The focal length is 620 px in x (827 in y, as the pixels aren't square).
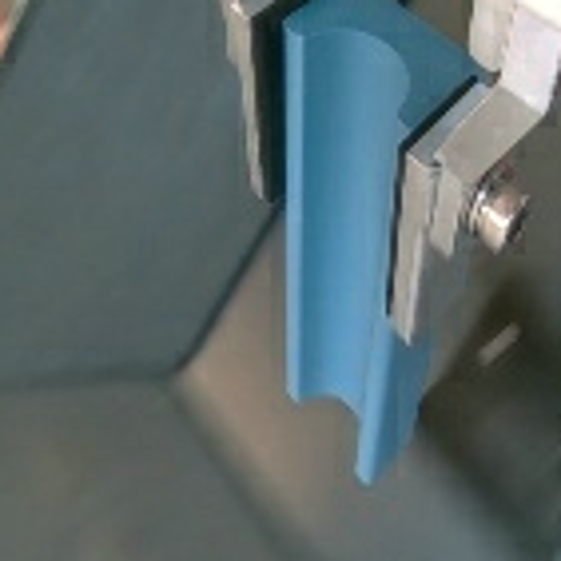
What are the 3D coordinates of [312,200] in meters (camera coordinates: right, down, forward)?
(0.008, -0.014, 0.153)

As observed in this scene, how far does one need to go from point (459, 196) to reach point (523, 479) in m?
0.347

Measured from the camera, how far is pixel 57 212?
1.620ft

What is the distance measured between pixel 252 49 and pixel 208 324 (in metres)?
0.409

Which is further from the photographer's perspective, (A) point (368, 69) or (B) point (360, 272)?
(B) point (360, 272)

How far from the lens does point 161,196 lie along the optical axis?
500 millimetres

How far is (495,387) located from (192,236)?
9.90 inches

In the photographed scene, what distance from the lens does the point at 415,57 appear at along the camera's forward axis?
12.7 cm

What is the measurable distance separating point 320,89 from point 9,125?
397 mm

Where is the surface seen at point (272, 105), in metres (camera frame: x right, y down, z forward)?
(-0.002, -0.030, 0.144)

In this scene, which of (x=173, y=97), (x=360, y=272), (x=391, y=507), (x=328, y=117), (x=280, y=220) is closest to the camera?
(x=328, y=117)

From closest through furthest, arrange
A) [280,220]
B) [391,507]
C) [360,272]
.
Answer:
[360,272] < [391,507] < [280,220]

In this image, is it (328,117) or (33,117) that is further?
(33,117)

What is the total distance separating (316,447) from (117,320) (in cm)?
18.3

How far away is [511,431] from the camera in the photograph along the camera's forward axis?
413 millimetres

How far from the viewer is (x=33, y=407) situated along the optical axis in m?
0.521

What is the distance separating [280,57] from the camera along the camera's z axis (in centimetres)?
14.0

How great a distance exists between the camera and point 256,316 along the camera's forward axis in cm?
51.8

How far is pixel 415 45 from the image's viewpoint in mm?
128

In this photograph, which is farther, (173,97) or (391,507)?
(173,97)

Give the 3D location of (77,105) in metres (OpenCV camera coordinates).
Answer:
(-0.149, -0.096, 0.476)

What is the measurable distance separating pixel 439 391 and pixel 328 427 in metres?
0.092

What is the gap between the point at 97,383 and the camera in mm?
540
